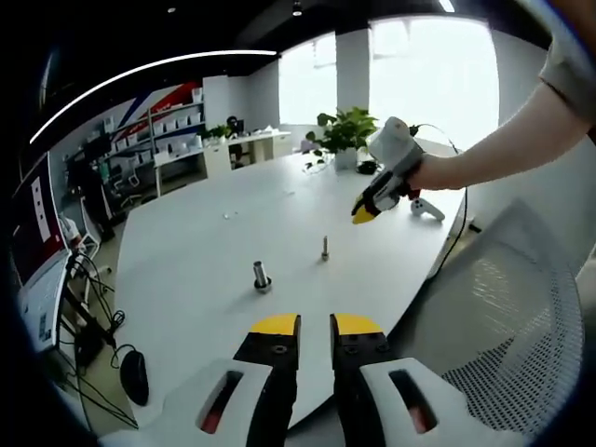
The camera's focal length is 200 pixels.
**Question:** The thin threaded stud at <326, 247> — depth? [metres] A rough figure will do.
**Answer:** 0.43

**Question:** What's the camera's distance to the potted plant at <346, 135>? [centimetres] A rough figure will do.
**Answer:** 95

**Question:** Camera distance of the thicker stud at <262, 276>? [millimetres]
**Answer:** 351

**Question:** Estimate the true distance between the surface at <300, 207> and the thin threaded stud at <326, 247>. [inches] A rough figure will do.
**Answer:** 11

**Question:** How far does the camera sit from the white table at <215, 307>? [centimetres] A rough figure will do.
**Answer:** 33

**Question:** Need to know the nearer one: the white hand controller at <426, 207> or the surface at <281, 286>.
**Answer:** surface at <281, 286>

